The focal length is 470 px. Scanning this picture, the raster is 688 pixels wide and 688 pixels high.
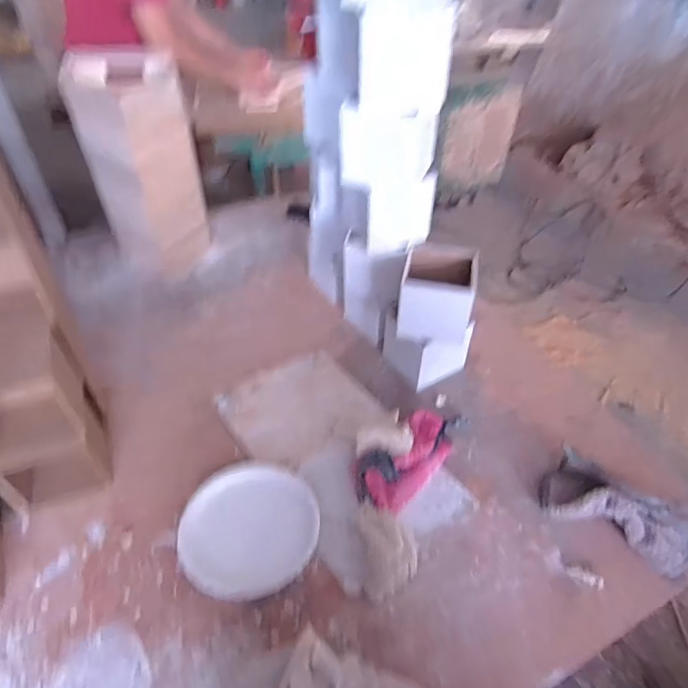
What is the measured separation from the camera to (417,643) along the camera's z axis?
20.97 inches

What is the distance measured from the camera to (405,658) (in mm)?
522

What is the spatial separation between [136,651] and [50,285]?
18.40 inches

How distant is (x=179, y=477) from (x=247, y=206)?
85.7 centimetres

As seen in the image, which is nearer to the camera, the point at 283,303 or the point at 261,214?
the point at 283,303

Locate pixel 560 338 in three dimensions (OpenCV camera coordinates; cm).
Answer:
(96.4, -1.6, 206.9)

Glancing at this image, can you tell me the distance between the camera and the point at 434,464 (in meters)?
0.71

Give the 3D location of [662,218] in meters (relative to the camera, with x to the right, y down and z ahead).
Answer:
(1.507, -0.582, 2.222)

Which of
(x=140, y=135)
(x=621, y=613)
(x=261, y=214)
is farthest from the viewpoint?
(x=261, y=214)

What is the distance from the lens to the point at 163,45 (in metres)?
1.51

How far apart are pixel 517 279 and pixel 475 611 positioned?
1.90 m

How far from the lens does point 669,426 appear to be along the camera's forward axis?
1.60m

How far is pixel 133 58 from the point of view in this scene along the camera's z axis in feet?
3.36

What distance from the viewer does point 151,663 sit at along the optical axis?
52.0 cm

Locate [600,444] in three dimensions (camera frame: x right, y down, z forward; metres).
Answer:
(0.434, 0.172, 0.776)

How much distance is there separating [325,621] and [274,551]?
4.10 inches

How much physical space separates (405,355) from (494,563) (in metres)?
0.36

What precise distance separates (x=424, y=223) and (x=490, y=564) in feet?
1.74

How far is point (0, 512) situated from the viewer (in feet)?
2.09

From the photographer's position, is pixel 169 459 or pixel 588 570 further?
pixel 169 459

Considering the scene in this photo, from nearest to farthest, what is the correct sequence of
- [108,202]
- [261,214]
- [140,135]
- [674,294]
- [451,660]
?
[451,660]
[140,135]
[108,202]
[261,214]
[674,294]

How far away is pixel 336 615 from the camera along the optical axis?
559 mm

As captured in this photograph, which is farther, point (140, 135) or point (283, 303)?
point (283, 303)
